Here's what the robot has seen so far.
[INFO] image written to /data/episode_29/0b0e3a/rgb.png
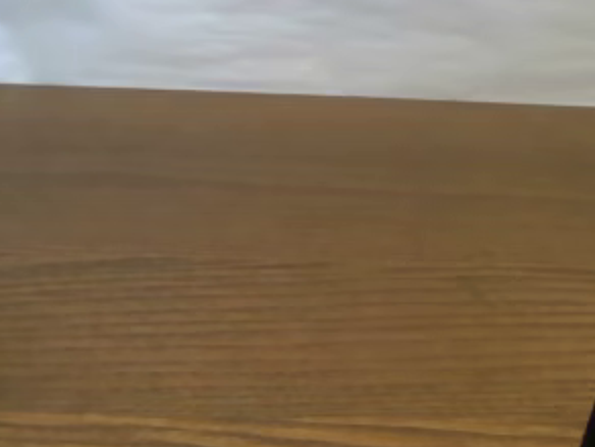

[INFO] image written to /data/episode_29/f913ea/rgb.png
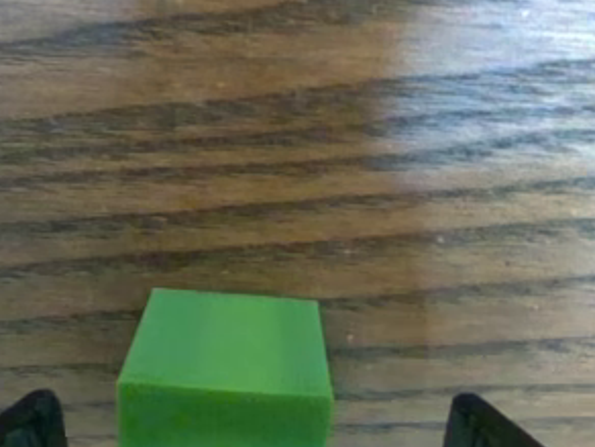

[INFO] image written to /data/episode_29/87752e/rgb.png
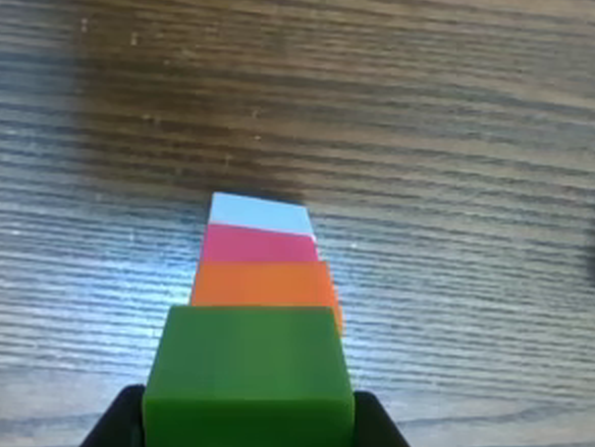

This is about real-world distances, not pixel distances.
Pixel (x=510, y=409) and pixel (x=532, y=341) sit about 2.3 centimetres from each other.
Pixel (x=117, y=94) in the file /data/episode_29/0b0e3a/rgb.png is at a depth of 59.5 centimetres.
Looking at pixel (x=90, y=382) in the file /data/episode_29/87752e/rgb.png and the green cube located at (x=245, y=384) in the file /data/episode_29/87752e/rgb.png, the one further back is pixel (x=90, y=382) in the file /data/episode_29/87752e/rgb.png.
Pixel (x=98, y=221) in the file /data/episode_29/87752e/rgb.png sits 18.0 centimetres from the camera.
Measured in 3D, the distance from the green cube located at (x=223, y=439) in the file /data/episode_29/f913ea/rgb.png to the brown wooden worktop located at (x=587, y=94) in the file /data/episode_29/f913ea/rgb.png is 6.8 centimetres.
